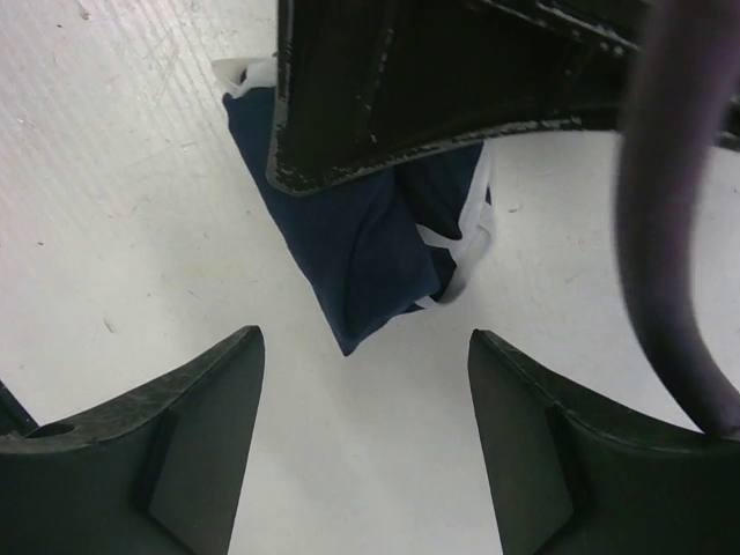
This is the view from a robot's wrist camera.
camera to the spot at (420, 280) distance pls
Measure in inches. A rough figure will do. Close to 7 in.
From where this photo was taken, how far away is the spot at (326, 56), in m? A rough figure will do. Maybe 0.12 m.
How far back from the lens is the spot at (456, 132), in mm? About 119 mm from the camera.
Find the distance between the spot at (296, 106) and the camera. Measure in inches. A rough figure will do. Around 5 in.
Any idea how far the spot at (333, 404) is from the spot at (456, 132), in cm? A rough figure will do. About 14 cm, straight-line.
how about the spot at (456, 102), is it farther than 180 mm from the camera nope
